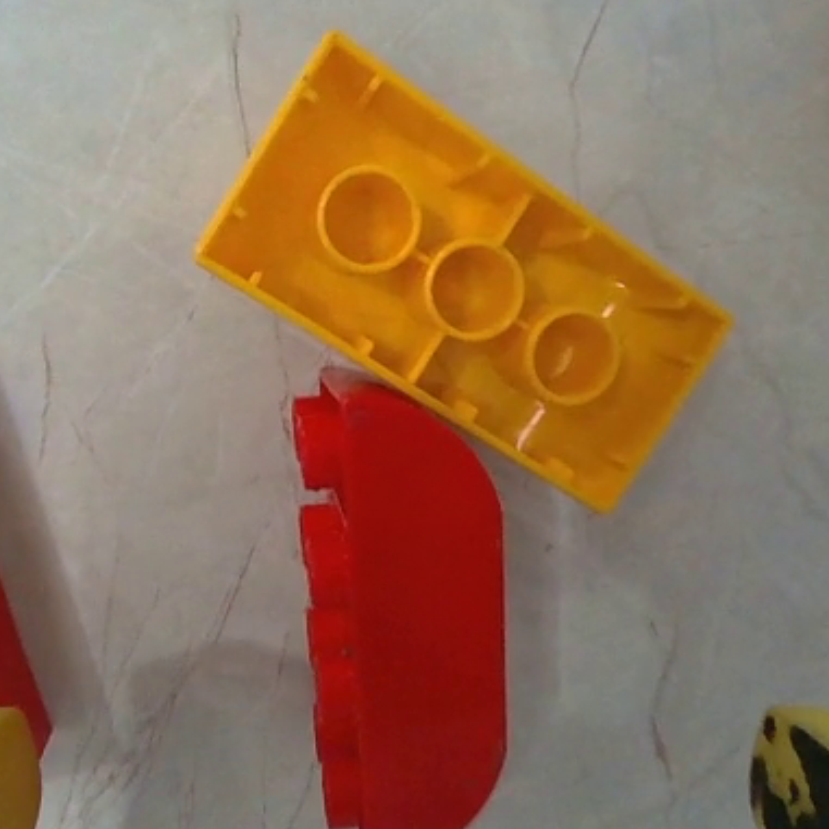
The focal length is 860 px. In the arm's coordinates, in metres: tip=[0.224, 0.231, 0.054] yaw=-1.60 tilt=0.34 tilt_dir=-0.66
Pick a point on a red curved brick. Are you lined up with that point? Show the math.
Red curved brick: at (403, 629)
Where the gripper would land: (370, 694)
Gap right in the picture ≈ 0.004 m
Gap up in the picture ≈ 0.008 m
Picture right, in the arm's axes = (cos(yaw), sin(yaw)) = (cos(-1.60), sin(-1.60)) = (-0.029, -1.000)
Picture up, in the arm's axes = (-sin(yaw), cos(yaw)) = (1.000, -0.029)
Move = gap right × picture right + gap up × picture up = 0.004 × (-0.029, -1.000) + 0.008 × (1.000, -0.029) = (0.008, -0.004) m
Target = tip + move = (0.224, 0.231) + (0.008, -0.004) = (0.232, 0.227) m
Length of the move = √(0.008² + (-0.004)²) = 0.009 m
Lined up (within 0.02 m)? 0.009 < 0.02, so yes
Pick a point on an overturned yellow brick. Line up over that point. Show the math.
Overturned yellow brick: at (462, 299)
Where the gripper would land: (370, 694)
Gap right in the picture ≈ 0.016 m
Gap up in the picture ≈ 0.048 m
Picture right, in the arm's axes = (cos(yaw), sin(yaw)) = (cos(-1.60), sin(-1.60)) = (-0.029, -1.000)
Picture up, in the arm's axes = (-sin(yaw), cos(yaw)) = (1.000, -0.029)
Move = gap right × picture right + gap up × picture up = 0.016 × (-0.029, -1.000) + 0.048 × (1.000, -0.029) = (0.048, -0.017) m
Target = tip + move = (0.224, 0.231) + (0.048, -0.017) = (0.272, 0.214) m
Length of the move = √(0.048² + (-0.017)²) = 0.051 m
Already lined up (within 0.02 m)? 0.051 ≥ 0.02, so no
